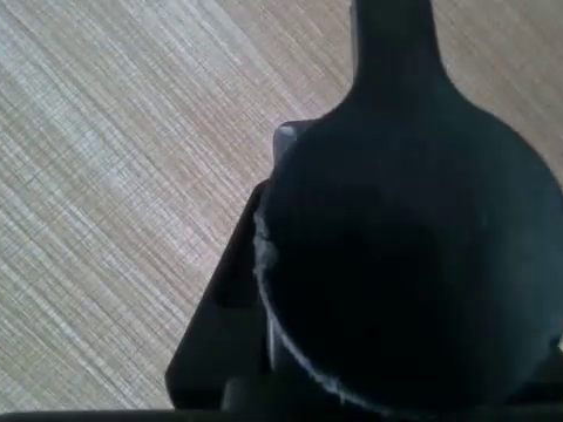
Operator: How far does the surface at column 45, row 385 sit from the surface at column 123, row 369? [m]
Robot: 0.033 meters
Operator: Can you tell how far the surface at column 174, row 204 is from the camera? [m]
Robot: 0.175 meters
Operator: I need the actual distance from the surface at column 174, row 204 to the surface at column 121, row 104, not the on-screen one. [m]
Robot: 0.051 meters
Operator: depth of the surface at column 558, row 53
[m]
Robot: 0.192 meters
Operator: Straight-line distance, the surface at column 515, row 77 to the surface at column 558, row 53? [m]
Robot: 0.030 meters
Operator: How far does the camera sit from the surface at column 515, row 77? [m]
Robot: 0.190 meters
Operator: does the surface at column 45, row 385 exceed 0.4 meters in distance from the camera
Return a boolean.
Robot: false
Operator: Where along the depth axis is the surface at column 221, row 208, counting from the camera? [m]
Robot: 0.176 meters
